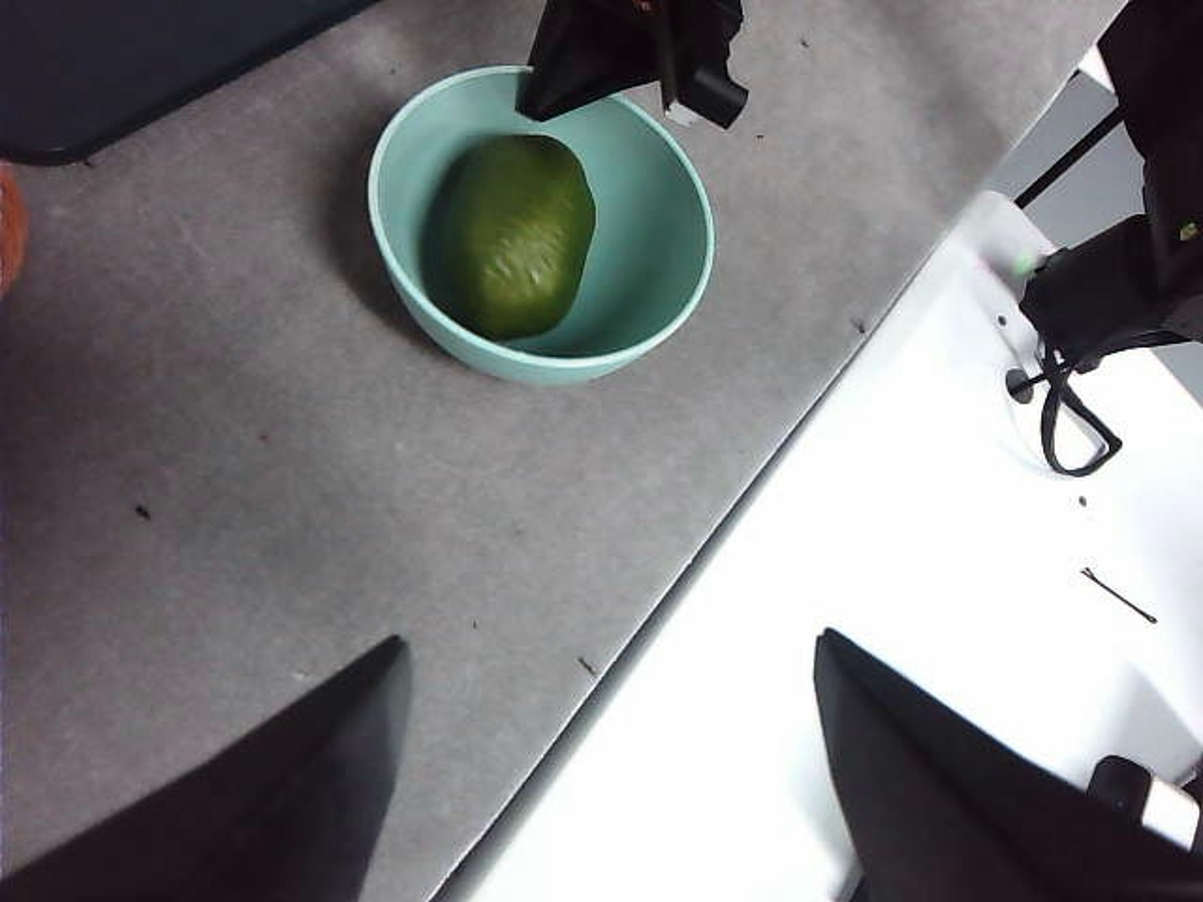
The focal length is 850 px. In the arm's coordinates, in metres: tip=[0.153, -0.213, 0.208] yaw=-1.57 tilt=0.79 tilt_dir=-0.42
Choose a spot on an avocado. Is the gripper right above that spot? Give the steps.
Avocado: pixel (515, 220)
Spot straight below the gripper: (408, 721)
Offset right in the picture ≈ 0.015 m
Offset up in the picture ≈ 0.163 m
Picture right, in the arm's axes = (cos(yaw), sin(yaw)) = (cos(-1.57), sin(-1.57)) = (0.001, -1.000)
Picture up, in the arm's axes = (-sin(yaw), cos(yaw)) = (1.000, 0.001)
Move = offset right × picture right + offset up × picture up = 0.015 × (0.001, -1.000) + 0.163 × (1.000, 0.001) = (0.163, -0.015) m
Goal = tip + move = (0.153, -0.213) + (0.163, -0.015) = (0.316, -0.228) m
Distance to move = √(0.163² + (-0.015)²) = 0.164 m
Lined up (within 0.02 m)? 0.164 ≥ 0.02, so no
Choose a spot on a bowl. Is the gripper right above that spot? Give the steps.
Bowl: pixel (649, 262)
Spot straight below the gripper: (408, 721)
Offset right in the picture ≈ 0.076 m
Offset up in the picture ≈ 0.173 m
Picture right, in the arm's axes = (cos(yaw), sin(yaw)) = (cos(-1.57), sin(-1.57)) = (0.001, -1.000)
Picture up, in the arm's axes = (-sin(yaw), cos(yaw)) = (1.000, 0.001)
Move = offset right × picture right + offset up × picture up = 0.076 × (0.001, -1.000) + 0.173 × (1.000, 0.001) = (0.173, -0.076) m
Goal = tip + move = (0.153, -0.213) + (0.173, -0.076) = (0.326, -0.289) m
Distance to move = √(0.173² + (-0.076)²) = 0.189 m
Lined up (within 0.02 m)? 0.189 ≥ 0.02, so no
